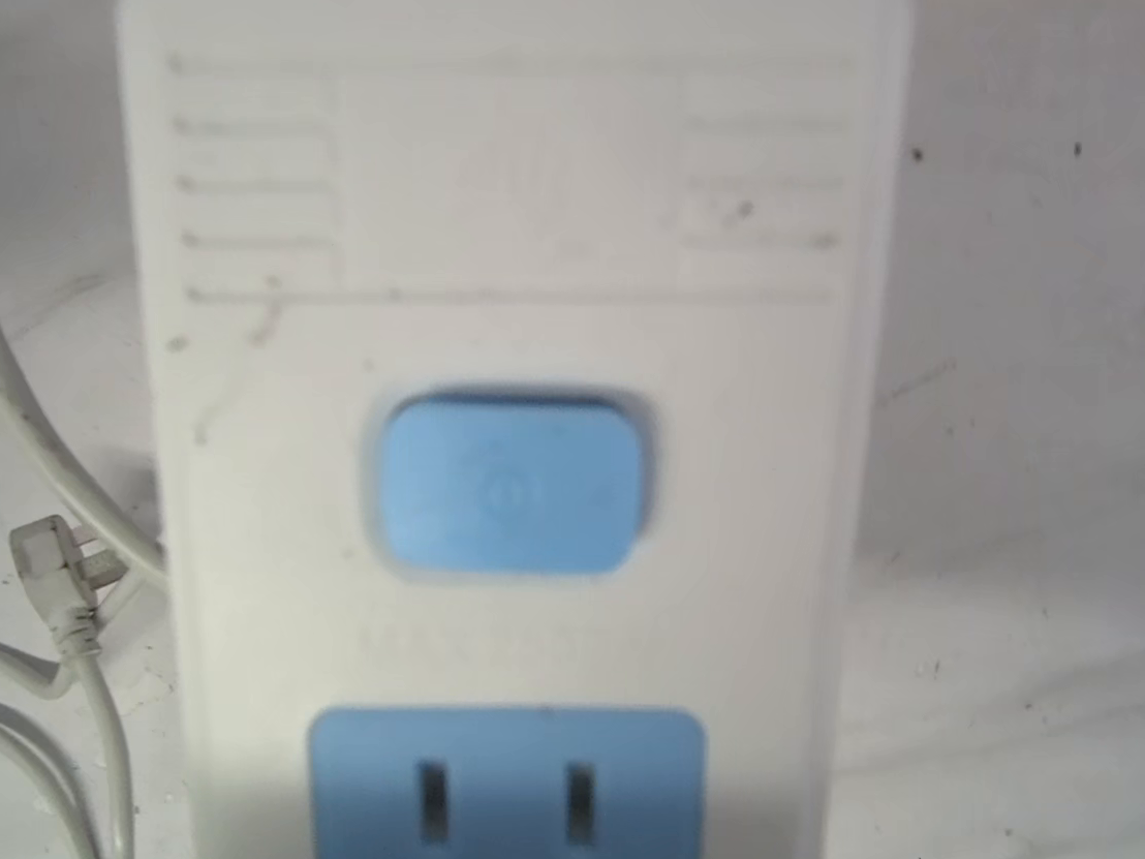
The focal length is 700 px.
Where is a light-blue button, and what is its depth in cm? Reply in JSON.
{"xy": [512, 484], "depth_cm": 5.6}
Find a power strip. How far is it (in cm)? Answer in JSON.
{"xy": [507, 197], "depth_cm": 5.4}
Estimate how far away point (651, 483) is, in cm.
5.8
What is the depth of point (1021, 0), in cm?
24.0
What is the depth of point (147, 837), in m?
0.26
